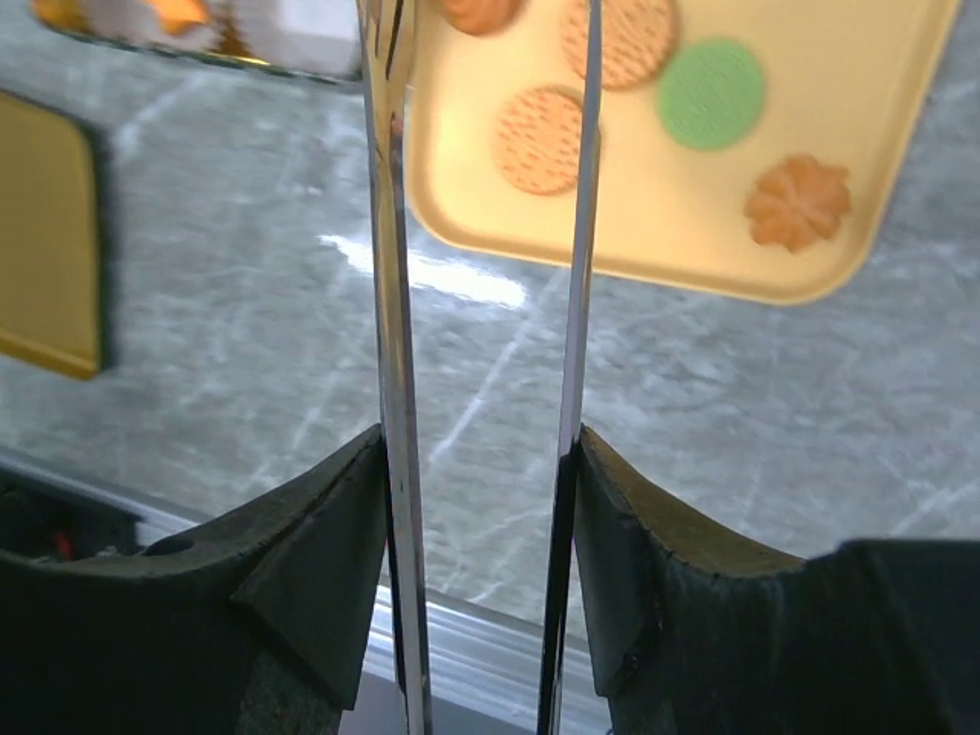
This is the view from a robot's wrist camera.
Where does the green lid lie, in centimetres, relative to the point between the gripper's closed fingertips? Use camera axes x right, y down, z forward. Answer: (9.7, -14.0, 11.1)
